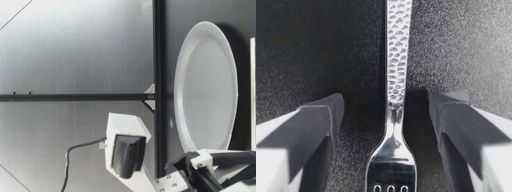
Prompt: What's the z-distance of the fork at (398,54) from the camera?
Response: Somewhere near 157 millimeters.

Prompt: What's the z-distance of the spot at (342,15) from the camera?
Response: Somewhere near 157 millimeters.

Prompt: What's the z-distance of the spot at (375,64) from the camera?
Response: Somewhere near 161 millimeters.

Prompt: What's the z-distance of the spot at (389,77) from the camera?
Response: Somewhere near 160 millimeters.

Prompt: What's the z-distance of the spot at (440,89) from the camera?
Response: Somewhere near 166 millimeters.

